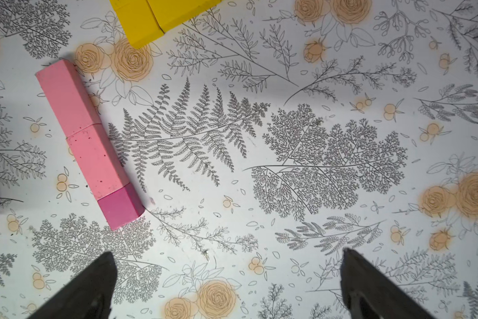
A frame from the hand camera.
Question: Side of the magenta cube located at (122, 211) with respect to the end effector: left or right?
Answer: Left.

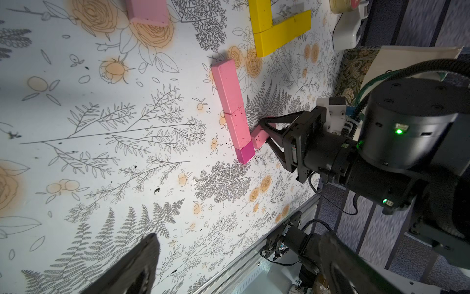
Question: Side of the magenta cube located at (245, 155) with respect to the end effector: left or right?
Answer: Right.

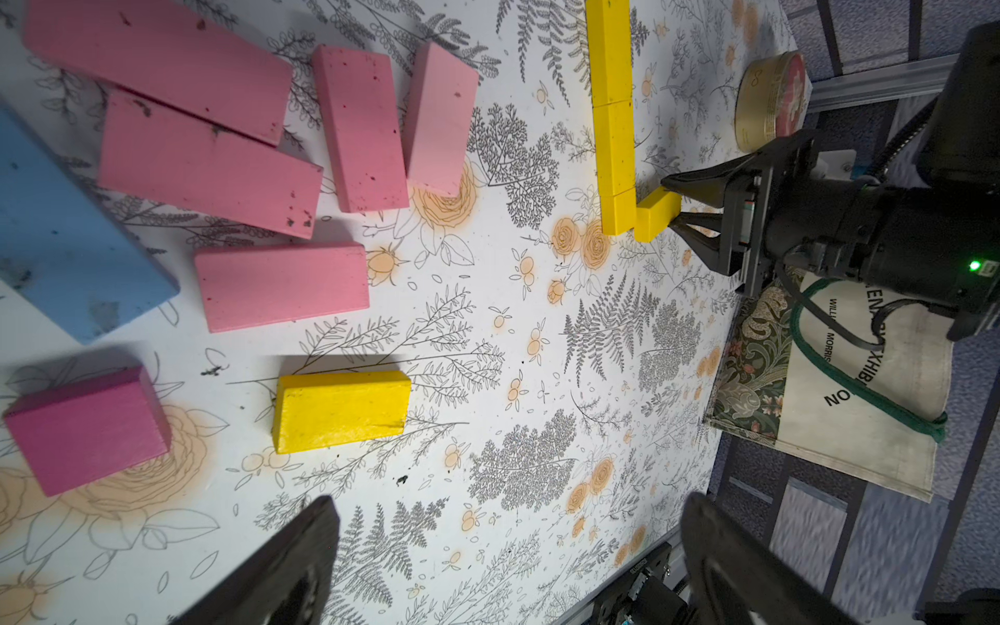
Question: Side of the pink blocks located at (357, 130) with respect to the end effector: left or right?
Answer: Left.

